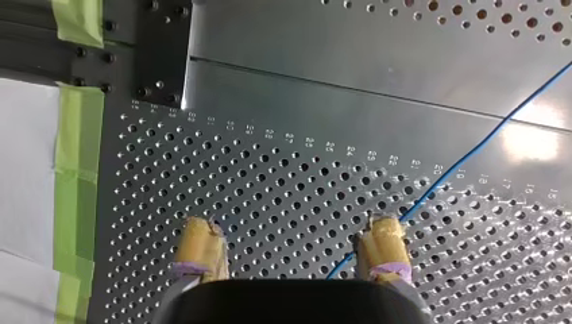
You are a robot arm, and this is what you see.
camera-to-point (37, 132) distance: 17.2 in
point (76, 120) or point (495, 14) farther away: point (76, 120)
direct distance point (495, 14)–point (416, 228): 7.7 in
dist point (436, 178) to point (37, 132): 16.2 in
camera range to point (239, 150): 15.7 in
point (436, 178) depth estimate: 14.6 in
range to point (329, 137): 15.0 in
